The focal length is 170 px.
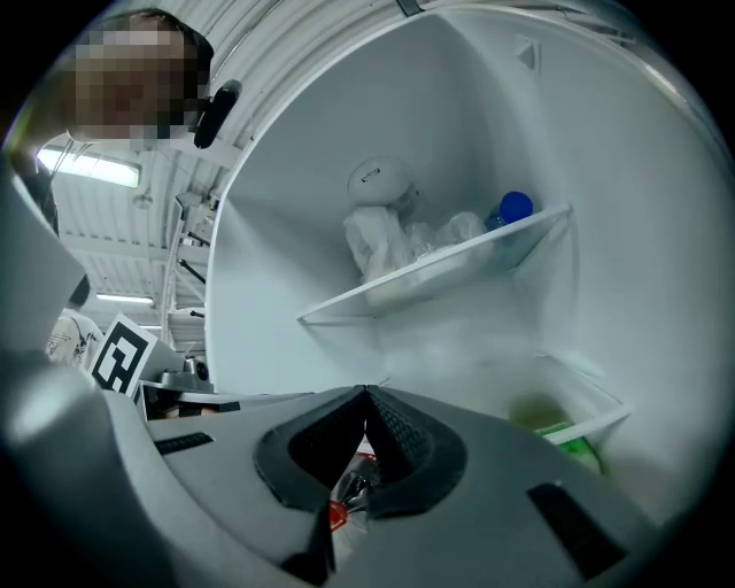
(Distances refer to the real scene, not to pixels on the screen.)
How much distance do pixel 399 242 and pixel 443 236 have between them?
0.323ft

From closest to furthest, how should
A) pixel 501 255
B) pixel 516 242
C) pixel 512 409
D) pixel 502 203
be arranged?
pixel 502 203 < pixel 516 242 < pixel 501 255 < pixel 512 409

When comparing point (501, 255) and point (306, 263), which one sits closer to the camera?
point (501, 255)

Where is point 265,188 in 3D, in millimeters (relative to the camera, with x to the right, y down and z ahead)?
(-180, -190, 256)

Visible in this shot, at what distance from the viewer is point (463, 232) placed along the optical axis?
0.734 feet

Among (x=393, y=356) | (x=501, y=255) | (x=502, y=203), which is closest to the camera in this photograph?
(x=502, y=203)

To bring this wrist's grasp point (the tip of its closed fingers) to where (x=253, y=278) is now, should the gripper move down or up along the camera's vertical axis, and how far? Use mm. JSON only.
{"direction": "up", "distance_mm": 81}

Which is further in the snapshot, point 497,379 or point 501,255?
point 497,379

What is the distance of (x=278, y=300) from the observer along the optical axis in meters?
0.28

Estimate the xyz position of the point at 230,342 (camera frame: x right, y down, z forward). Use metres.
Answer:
(-0.188, 0.065, 0.199)

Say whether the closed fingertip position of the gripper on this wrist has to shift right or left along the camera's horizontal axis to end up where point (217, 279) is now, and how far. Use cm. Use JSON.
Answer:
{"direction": "left", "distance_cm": 21.1}

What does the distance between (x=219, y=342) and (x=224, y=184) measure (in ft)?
5.70

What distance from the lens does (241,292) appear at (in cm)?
23.5

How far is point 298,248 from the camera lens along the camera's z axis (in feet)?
1.17

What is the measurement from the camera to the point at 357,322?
44.9cm

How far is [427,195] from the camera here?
0.35 meters

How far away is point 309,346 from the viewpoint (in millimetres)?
307

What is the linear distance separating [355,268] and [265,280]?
0.30 m

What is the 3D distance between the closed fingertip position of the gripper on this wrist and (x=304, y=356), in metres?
0.22

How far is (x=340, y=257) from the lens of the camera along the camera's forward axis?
48.2 centimetres

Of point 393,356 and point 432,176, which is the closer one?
point 432,176

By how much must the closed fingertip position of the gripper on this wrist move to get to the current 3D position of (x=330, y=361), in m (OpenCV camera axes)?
(-0.067, 0.080, 0.229)

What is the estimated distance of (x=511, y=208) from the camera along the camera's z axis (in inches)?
6.51

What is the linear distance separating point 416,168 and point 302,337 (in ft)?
1.25

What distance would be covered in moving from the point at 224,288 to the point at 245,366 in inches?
4.59

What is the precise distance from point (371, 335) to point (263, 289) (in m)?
0.31

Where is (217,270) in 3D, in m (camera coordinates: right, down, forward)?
(-0.222, -0.037, 0.211)
